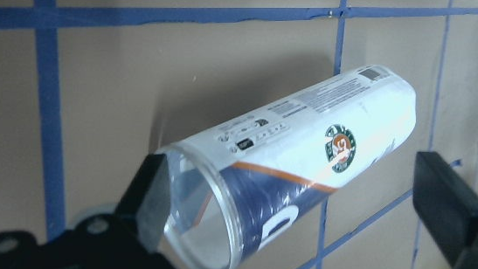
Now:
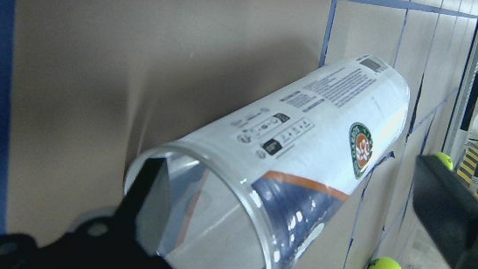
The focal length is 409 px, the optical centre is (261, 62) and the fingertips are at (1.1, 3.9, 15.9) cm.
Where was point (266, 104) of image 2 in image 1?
[255, 112]
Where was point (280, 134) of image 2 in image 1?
[255, 134]
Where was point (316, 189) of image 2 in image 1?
[282, 177]
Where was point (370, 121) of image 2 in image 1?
[354, 124]
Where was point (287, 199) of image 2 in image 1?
[252, 184]
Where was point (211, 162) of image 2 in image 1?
[193, 156]
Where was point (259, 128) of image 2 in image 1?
[238, 131]
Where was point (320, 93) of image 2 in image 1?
[305, 101]
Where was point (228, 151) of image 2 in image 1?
[208, 148]
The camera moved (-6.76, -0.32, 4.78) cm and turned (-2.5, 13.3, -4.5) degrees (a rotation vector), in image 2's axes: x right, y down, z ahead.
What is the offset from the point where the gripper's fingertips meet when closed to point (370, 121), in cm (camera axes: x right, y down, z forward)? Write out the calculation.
In image 1: (354, 124)
Lens distortion: small
Corrected for the turn = (354, 124) rotated by (2.5, -13.3, 4.5) degrees = (253, 108)
Shift in x = 253 - 370 = -117 px
Pixels from centre = 253 - 261 = -8 px
Depth = (focal length * move right - pixels from centre * move ahead) / shift = (409 * (-6.76) - (-8) * 4.78) / (-117) = (-2764.84 - (-38.24)) / (-117) = -2726.6 / (-117) = 23.3 cm
Right of the camera = (x - centre x) * depth / focal length = (370 - 261) * 23.3 / 409 = 6.2 cm
Down from the camera = (y - centre y) * depth / focal length = (121 - 62) * 23.3 / 409 = 3.4 cm
Offset = (right, down, depth) - fingertips = (6.2, 3.4, 23.3) - (1.1, 3.9, 15.9) = (5.1, -0.5, 7.4) cm
Would closing now pinch that exact spot? no
